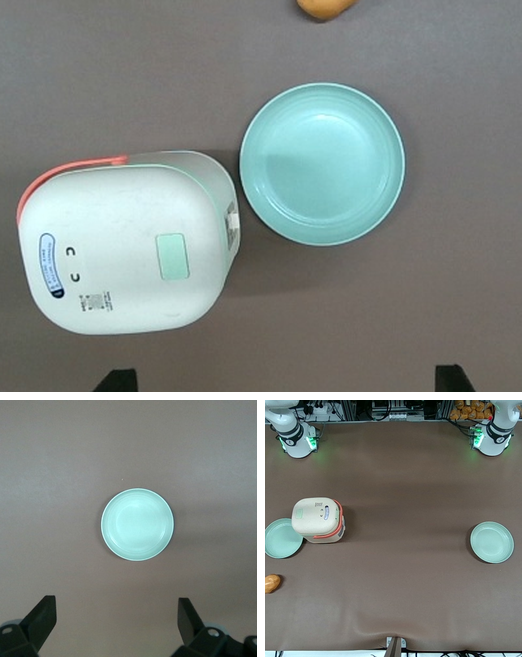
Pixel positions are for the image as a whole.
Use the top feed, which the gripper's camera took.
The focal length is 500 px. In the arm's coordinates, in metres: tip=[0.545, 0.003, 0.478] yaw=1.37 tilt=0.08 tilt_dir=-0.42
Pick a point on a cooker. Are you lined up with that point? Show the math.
Cooker: pixel (130, 246)
Going straight down, the gripper lands at: (323, 151)
Offset right in the picture ≈ -0.174 m
Offset up in the picture ≈ -0.058 m
Picture right, in the arm's axes = (cos(yaw), sin(yaw)) = (cos(1.37), sin(1.37)) = (0.199, 0.980)
Picture up, in the arm's axes = (-sin(yaw), cos(yaw)) = (-0.980, 0.199)
Move = offset right · picture right + offset up · picture up = -0.174 · (0.199, 0.980) + (-0.058) · (-0.980, 0.199) = (0.022, -0.182) m
Goal = tip + move = (0.545, 0.003) + (0.022, -0.182) = (0.567, -0.179) m
Length of the move = √(0.022² + (-0.182)²) = 0.183 m
Lined up (within 0.02 m)? 0.183 ≥ 0.02, so no
